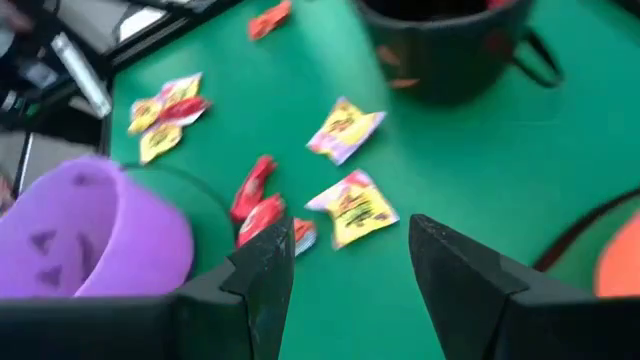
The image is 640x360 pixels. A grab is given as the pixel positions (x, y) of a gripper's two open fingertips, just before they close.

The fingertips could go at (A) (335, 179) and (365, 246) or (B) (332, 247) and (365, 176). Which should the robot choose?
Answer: A

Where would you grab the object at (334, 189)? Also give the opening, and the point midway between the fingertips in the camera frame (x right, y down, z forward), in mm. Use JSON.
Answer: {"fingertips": [[330, 181], [371, 245]], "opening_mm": 90, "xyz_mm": [32, 35, 353]}

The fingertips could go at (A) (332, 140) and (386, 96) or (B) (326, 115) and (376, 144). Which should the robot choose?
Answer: B

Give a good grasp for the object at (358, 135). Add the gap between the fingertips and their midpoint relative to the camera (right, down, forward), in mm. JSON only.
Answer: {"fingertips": [[323, 117], [367, 154]], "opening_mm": 85, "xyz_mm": [30, -54, 401]}

